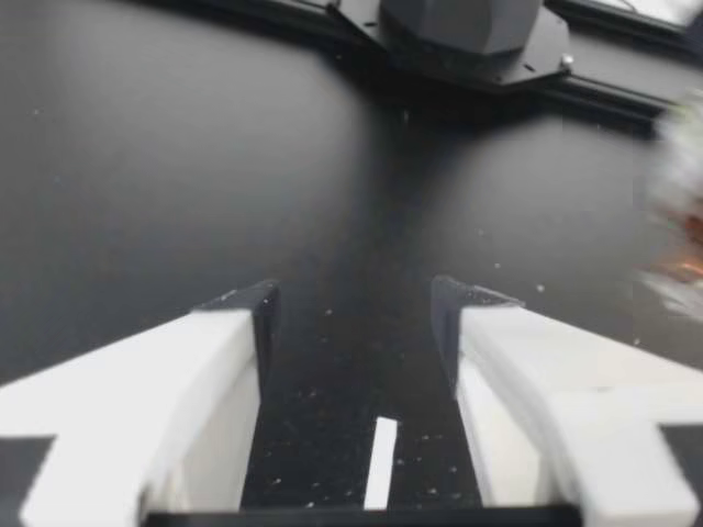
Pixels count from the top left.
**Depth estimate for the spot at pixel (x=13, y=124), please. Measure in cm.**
40.0 centimetres

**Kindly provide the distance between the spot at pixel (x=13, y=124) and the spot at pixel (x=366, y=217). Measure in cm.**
20.9 centimetres

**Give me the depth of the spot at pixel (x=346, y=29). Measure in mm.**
538 millimetres

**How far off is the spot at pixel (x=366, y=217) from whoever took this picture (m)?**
0.408 metres

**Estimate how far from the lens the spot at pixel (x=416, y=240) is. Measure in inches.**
15.8 inches

